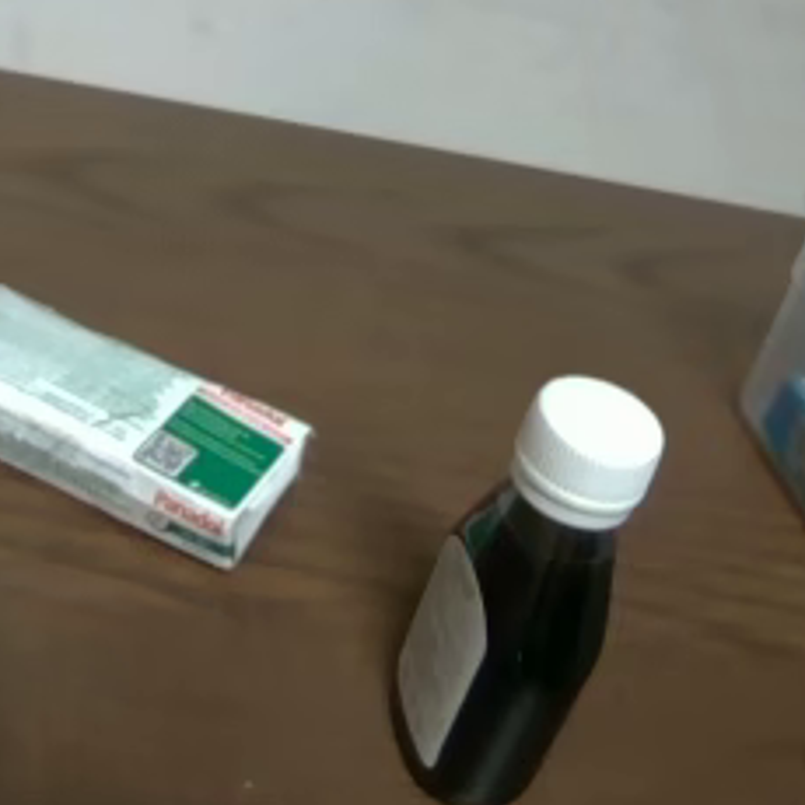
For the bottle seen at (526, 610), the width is 4 centimetres.
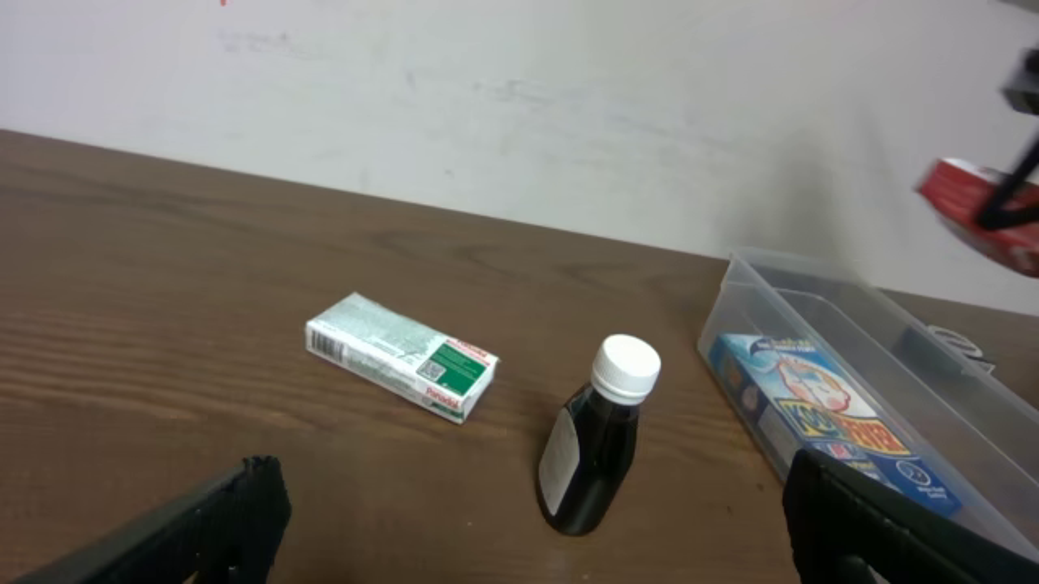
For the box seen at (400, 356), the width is 5 centimetres.
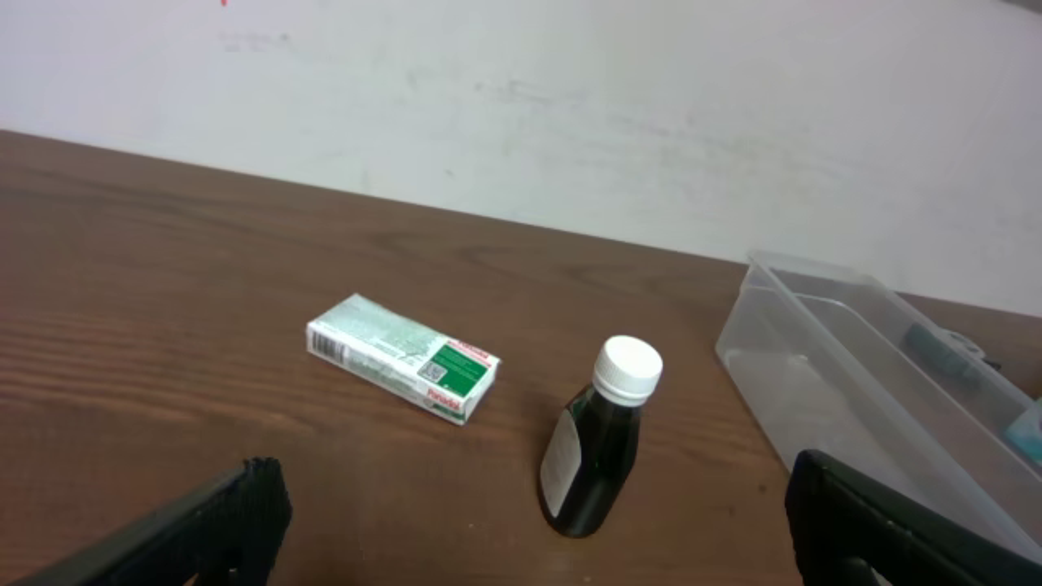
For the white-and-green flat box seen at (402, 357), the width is 5 centimetres.
